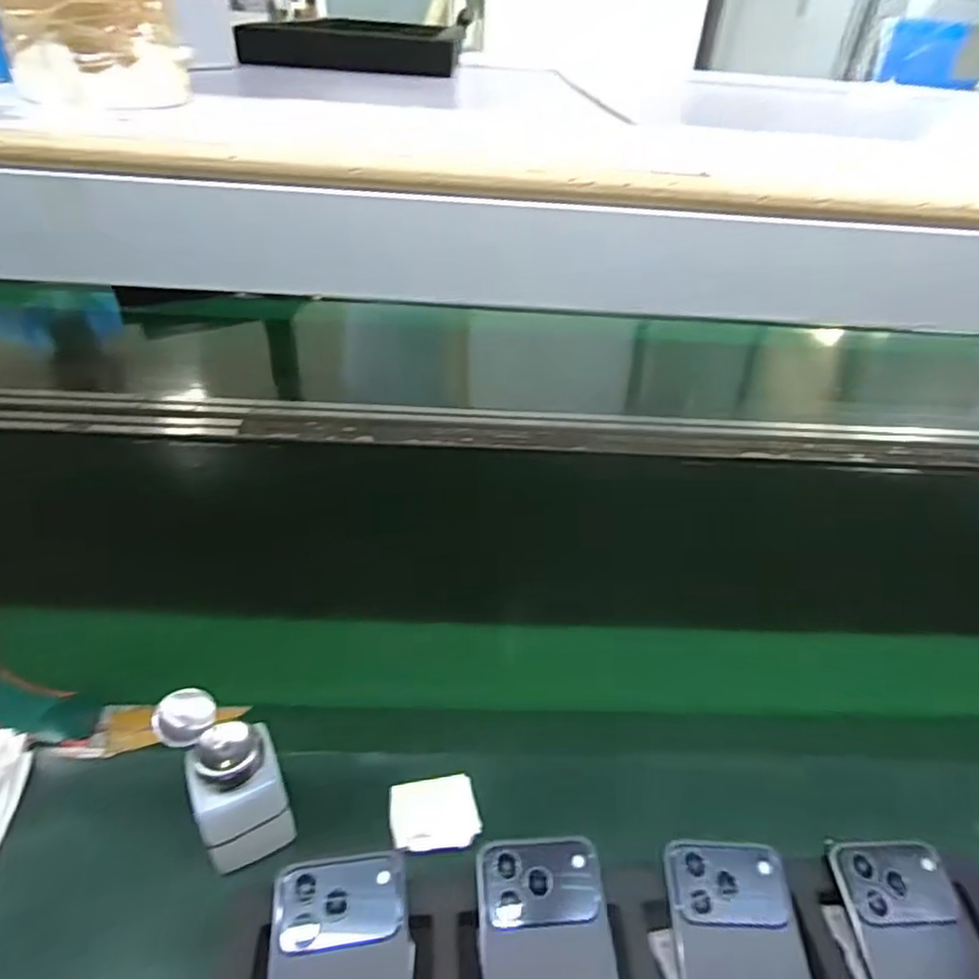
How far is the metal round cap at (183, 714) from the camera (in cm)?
39.0
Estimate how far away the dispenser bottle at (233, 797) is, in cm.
40.8
